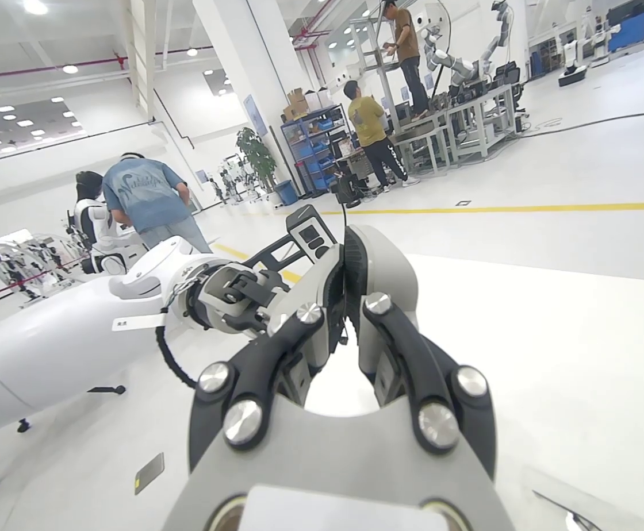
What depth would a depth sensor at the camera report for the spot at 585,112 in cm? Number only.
313
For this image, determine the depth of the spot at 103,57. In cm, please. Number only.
563
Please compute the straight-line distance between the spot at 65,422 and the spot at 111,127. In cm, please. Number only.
686
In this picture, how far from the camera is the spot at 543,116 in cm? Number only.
367
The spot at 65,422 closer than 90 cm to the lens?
No
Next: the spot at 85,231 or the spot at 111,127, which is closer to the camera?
spot at 85,231
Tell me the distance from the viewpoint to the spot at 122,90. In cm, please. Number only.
621
